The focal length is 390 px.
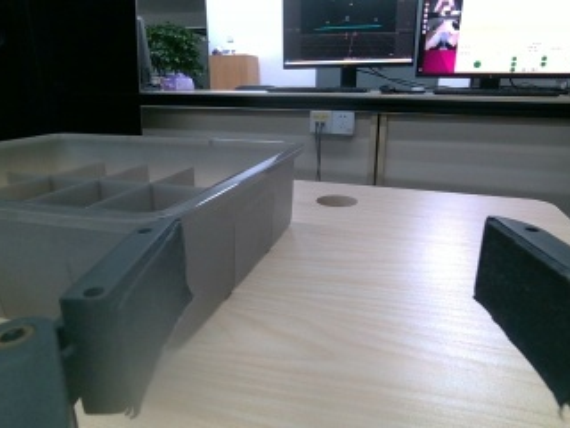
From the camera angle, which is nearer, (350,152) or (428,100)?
(428,100)

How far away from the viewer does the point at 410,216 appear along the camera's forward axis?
1.349ft

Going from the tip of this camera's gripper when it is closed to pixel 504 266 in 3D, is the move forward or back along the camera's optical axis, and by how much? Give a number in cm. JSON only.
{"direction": "back", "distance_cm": 2.7}

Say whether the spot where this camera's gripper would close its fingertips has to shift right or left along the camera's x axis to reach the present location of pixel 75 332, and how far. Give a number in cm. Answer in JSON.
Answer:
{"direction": "left", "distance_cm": 4.7}

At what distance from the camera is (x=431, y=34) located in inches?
61.75

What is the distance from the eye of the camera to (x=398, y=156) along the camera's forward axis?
1.363 metres

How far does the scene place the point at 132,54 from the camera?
1344 mm

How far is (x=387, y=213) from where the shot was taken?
42.5 cm

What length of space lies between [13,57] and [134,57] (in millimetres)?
349

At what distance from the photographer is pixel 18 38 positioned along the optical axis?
1148 millimetres

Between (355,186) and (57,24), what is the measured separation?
1143mm

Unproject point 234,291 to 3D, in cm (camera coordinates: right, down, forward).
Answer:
(-3.5, 5.3, 26.8)

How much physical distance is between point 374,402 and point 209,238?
119 mm

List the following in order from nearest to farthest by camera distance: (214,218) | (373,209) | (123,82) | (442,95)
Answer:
(214,218) < (373,209) < (442,95) < (123,82)

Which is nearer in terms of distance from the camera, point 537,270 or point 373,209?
point 537,270

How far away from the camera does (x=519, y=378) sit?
0.184 metres

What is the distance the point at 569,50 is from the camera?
1.384m

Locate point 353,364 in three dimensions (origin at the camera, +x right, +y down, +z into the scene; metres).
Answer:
(0.035, 0.077, 0.197)

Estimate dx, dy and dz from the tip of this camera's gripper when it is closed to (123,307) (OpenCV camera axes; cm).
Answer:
(-4.0, 0.9, -4.6)

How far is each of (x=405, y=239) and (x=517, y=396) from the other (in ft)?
0.618

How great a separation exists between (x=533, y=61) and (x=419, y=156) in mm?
632

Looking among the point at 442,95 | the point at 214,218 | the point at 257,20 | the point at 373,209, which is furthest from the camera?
the point at 257,20

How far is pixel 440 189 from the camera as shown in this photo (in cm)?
132.3

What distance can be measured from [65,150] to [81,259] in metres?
0.324

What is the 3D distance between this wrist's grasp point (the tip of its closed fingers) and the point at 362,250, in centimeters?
22.6

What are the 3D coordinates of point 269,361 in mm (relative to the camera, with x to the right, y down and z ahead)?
(-8, 76, 200)

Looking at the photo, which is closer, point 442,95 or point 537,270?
point 537,270
